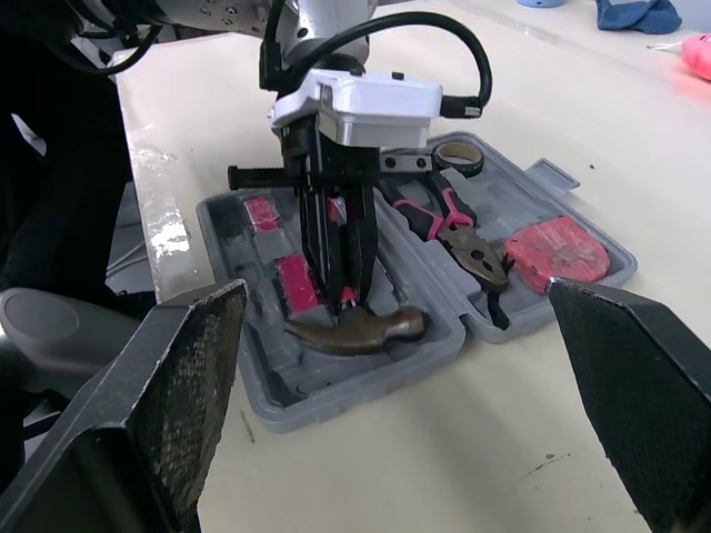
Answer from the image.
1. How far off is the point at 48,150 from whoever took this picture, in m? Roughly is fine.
Around 0.86 meters
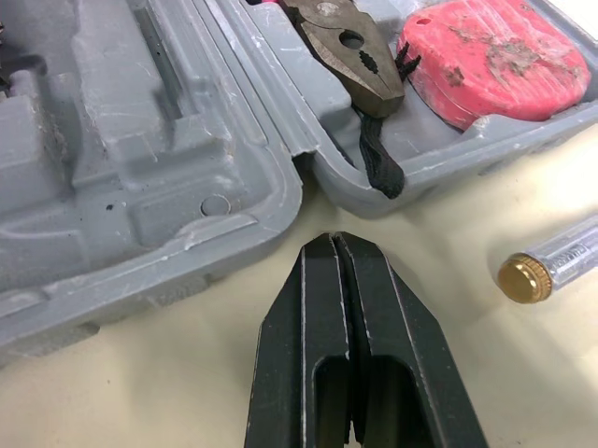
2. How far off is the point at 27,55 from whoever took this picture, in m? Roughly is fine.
Around 0.11 meters
